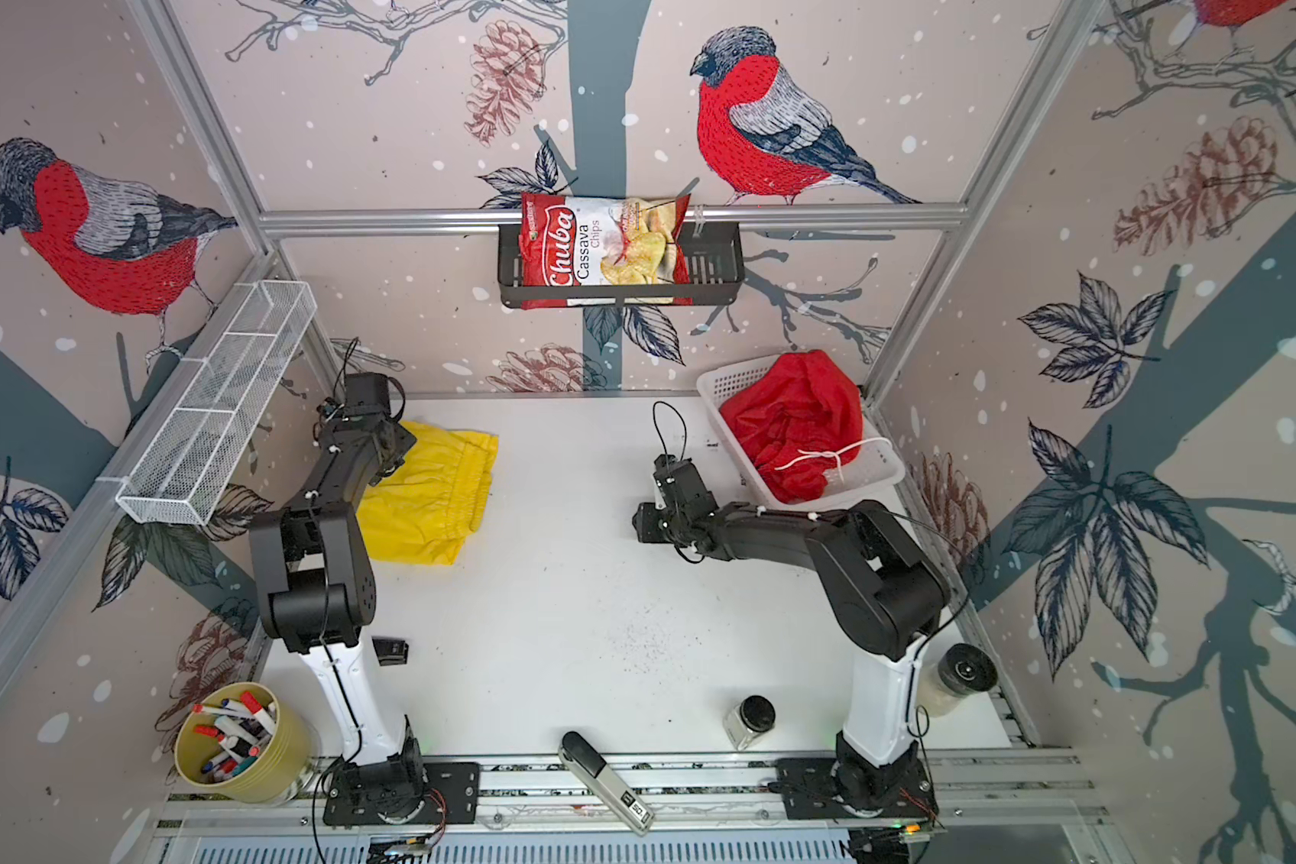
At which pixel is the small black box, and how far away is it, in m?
(393, 651), 0.843 m
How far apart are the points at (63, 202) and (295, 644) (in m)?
0.569
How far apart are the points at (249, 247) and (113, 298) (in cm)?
32.0
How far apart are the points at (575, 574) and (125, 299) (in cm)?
74.9
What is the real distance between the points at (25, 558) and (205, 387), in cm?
29.6
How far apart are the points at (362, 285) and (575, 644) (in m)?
0.785
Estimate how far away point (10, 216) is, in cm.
56.7
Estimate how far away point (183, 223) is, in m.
0.818
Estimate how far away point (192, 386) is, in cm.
75.8
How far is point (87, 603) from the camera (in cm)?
65.3
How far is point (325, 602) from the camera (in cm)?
52.4
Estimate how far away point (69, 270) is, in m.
0.635
